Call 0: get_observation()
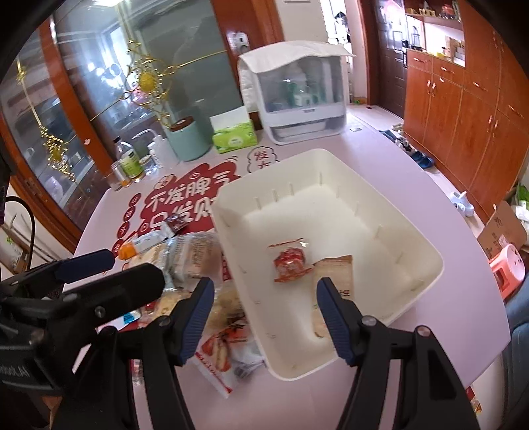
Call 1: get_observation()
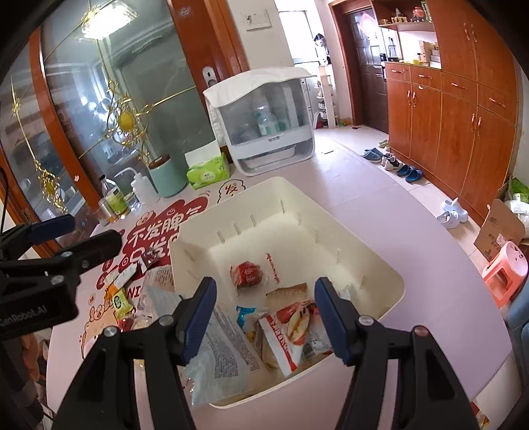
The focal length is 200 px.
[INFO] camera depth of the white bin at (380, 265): 200 mm
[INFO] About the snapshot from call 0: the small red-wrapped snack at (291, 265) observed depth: 283 mm
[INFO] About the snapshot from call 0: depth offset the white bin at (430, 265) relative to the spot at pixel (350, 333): 126 mm
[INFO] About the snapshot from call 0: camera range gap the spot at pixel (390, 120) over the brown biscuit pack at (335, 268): 1698 mm
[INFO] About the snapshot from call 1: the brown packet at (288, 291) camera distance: 283 mm
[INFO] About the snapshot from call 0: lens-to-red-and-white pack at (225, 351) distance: 207 mm
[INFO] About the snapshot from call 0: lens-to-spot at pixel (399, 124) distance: 1828 mm
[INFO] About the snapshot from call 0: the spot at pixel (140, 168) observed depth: 627 mm
